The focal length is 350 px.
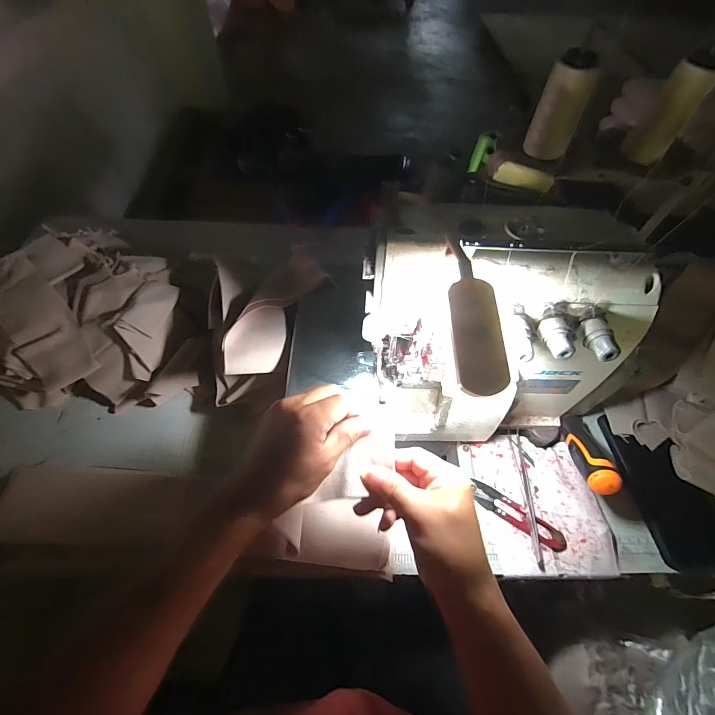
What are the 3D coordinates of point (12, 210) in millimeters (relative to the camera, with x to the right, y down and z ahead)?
(-969, -413, 998)

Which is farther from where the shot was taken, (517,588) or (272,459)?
(517,588)

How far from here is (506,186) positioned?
0.338 meters

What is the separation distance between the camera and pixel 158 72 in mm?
1649

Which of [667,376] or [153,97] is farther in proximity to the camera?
[153,97]

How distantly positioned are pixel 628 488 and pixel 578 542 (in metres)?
0.096

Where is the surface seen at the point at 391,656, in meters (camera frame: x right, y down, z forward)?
(0.042, 0.367, 0.435)

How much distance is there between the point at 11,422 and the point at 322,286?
1.275ft

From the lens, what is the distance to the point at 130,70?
4.979 feet

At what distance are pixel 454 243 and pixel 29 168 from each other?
1411 millimetres

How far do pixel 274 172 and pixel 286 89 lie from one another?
2.978 feet

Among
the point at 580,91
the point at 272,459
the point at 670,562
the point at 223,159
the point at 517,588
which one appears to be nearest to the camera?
the point at 272,459

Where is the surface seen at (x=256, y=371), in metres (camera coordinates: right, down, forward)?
(-0.103, 0.014, 0.363)

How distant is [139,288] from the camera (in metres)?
0.416

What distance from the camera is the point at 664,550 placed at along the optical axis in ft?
1.205

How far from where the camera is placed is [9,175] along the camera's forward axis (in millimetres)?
988

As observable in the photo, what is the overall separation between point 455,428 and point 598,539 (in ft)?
0.591

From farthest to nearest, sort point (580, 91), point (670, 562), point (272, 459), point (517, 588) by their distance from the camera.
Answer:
point (517, 588), point (580, 91), point (670, 562), point (272, 459)

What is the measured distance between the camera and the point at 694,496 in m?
0.388

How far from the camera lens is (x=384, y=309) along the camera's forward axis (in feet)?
0.928

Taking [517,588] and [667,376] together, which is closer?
[667,376]

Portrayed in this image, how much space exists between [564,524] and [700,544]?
0.459ft

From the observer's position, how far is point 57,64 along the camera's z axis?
4.025ft
